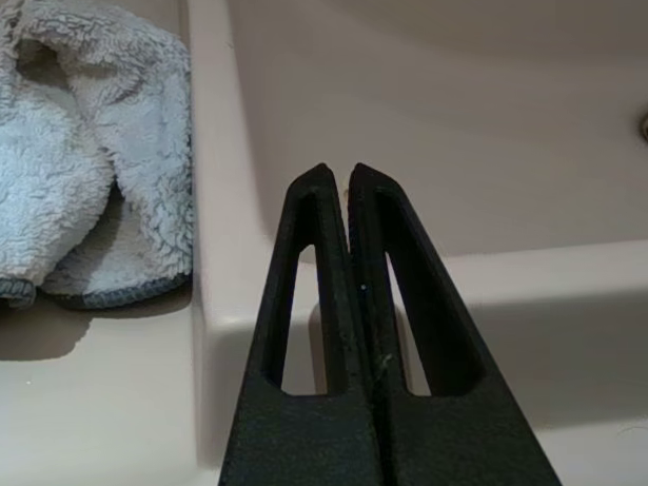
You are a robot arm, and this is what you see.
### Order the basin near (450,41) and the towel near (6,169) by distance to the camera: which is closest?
Between the basin near (450,41) and the towel near (6,169), the lens is nearest to the towel.

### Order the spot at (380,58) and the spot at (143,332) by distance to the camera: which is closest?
Between the spot at (380,58) and the spot at (143,332), the lens is nearest to the spot at (143,332).

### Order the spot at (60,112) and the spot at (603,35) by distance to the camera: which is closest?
Between the spot at (60,112) and the spot at (603,35), the lens is nearest to the spot at (60,112).

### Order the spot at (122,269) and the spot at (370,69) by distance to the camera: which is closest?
Between the spot at (122,269) and the spot at (370,69), the lens is nearest to the spot at (122,269).

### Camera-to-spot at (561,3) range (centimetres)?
From the viewpoint of this photo, the spot at (561,3) is 45.1 centimeters away.

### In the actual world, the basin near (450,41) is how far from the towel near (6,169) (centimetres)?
The actual distance between the basin near (450,41) and the towel near (6,169) is close to 32.6 centimeters.

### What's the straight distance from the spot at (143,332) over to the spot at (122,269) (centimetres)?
In the real scene, the spot at (143,332) and the spot at (122,269) are separated by 2.1 centimeters, point to point.

